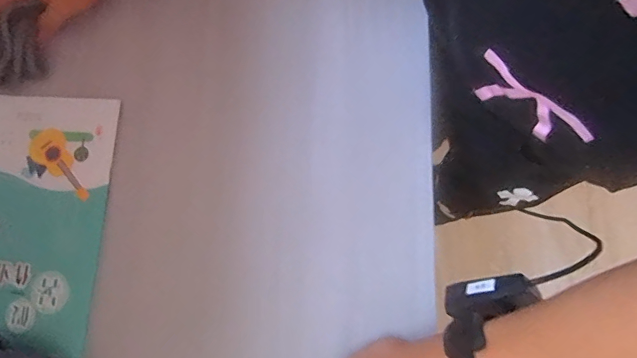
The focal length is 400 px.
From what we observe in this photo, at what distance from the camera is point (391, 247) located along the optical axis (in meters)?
0.417

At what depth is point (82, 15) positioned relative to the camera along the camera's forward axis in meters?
0.429

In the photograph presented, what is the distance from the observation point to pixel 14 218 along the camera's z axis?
0.399 metres

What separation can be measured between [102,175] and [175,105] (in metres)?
0.109

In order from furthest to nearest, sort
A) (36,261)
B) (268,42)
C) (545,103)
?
(268,42) → (36,261) → (545,103)

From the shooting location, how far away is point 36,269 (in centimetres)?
39.1

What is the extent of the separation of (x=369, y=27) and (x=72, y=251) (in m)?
0.401

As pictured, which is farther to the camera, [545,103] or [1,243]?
[1,243]

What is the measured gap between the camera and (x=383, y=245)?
420 millimetres

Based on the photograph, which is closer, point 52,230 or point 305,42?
point 52,230

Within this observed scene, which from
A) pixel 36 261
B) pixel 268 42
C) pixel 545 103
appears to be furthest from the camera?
pixel 268 42

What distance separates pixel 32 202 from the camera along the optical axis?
403mm

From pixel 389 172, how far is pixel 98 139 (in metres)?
0.316

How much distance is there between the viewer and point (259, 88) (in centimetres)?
45.8

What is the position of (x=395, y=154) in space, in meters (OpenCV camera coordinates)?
(0.081, -0.027, 0.442)

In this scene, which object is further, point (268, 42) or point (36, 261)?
point (268, 42)

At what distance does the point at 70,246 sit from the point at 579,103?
0.469 metres

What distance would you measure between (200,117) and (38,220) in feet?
0.663

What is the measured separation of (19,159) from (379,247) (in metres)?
0.399

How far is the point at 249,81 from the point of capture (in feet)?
1.502

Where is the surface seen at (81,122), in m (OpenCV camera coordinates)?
(-0.258, -0.061, 0.415)

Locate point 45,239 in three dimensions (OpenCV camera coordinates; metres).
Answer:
(-0.284, 0.063, 0.398)

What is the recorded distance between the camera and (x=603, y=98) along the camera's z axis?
0.299 m
